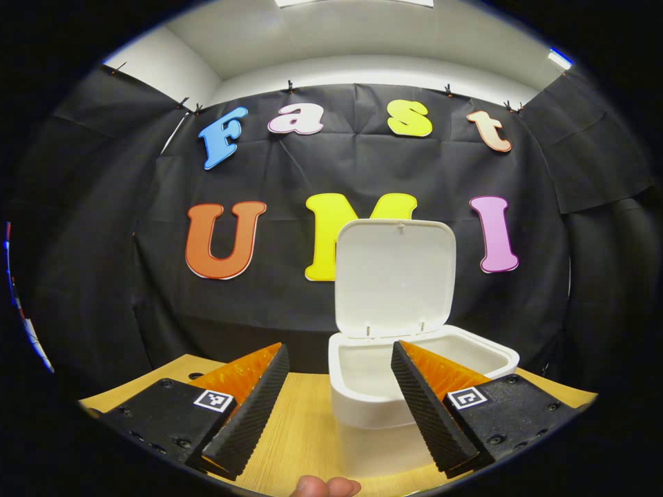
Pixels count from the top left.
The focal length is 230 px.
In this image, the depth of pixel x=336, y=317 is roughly 294 mm.
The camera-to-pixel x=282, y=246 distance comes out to 626 mm.
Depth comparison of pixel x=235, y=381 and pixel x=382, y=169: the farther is pixel x=382, y=169.
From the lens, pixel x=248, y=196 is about 654 mm away.
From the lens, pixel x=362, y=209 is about 632 mm away.
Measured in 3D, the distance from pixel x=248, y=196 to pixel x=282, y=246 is 221 mm.
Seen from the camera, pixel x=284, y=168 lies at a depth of 661 mm.
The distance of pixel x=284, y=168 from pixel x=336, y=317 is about 567 mm.
